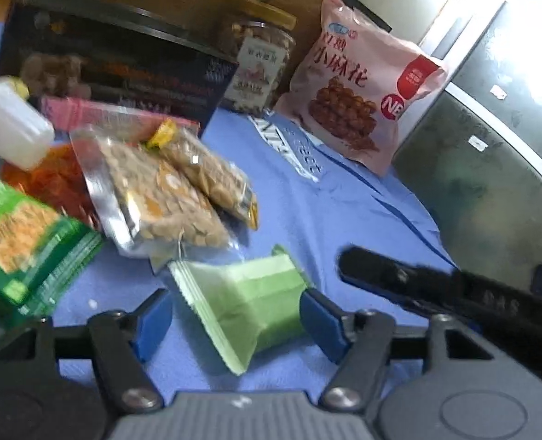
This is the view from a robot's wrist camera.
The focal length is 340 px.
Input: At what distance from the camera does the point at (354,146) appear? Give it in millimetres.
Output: 542
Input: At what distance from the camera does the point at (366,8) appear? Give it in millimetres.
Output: 537
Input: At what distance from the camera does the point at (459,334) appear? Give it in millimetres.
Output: 83
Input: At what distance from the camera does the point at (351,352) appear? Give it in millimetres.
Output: 80
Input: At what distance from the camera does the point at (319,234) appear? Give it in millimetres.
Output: 296
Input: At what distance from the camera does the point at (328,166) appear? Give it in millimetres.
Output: 447
